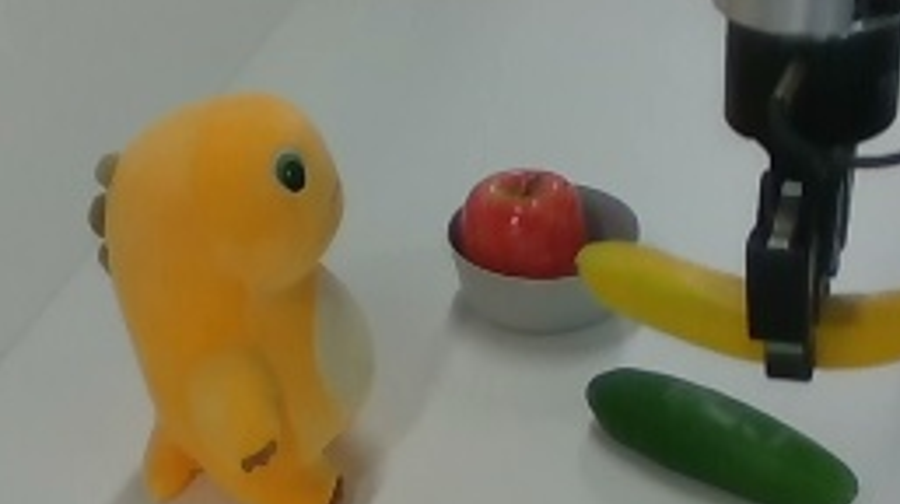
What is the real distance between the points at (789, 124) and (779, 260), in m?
0.058
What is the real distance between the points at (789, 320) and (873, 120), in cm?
9.6
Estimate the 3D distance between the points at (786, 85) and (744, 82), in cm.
2.2
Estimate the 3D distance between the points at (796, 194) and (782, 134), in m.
0.028
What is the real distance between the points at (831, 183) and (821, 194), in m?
0.010
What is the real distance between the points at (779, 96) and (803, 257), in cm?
6.9
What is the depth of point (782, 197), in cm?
92.9
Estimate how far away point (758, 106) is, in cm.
91.9
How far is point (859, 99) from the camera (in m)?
0.906
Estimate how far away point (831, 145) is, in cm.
91.5
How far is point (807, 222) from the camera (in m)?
0.936
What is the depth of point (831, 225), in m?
0.948
